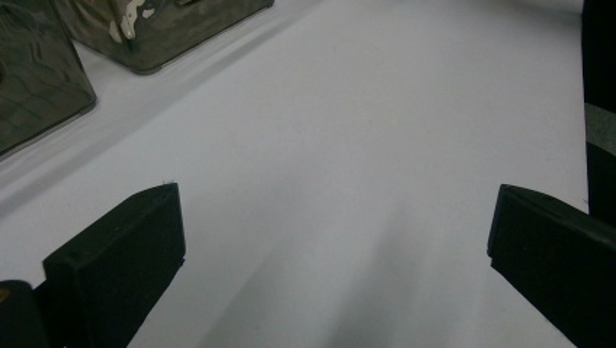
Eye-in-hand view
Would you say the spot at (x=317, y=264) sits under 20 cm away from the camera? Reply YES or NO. YES.
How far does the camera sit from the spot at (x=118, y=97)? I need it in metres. Roughly 0.185 m.
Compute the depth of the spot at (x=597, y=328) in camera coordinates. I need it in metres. Maybe 0.062 m.
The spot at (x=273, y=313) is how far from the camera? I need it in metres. The spot at (x=273, y=313) sits about 0.123 m away.
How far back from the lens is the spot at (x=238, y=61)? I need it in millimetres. That's 222 mm.
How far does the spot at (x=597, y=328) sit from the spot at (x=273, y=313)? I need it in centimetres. They're about 9.6 cm apart.
